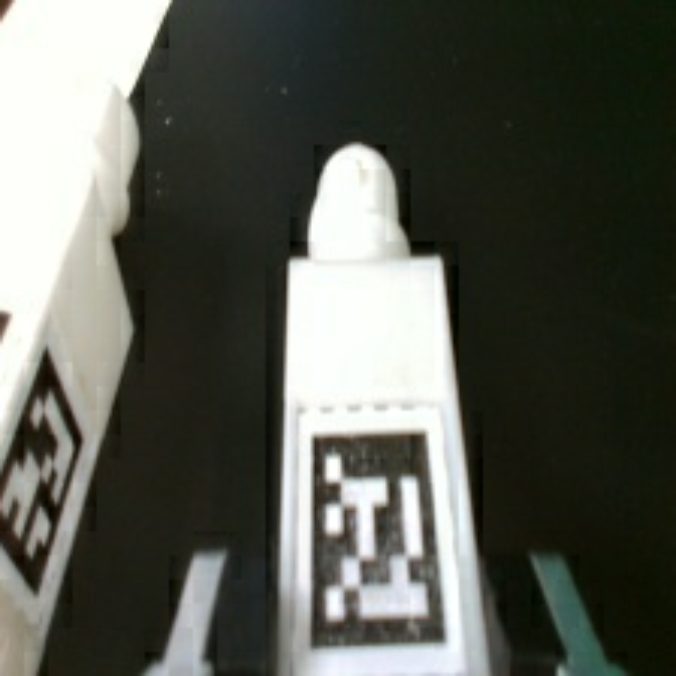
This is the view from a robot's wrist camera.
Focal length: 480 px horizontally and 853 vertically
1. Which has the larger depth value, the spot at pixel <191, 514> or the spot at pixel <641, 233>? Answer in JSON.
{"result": "spot at pixel <641, 233>"}
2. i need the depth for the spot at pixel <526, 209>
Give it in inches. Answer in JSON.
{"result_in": 5.8}
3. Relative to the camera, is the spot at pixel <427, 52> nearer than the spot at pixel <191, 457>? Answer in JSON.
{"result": false}
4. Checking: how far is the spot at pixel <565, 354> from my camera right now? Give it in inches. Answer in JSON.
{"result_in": 5.1}
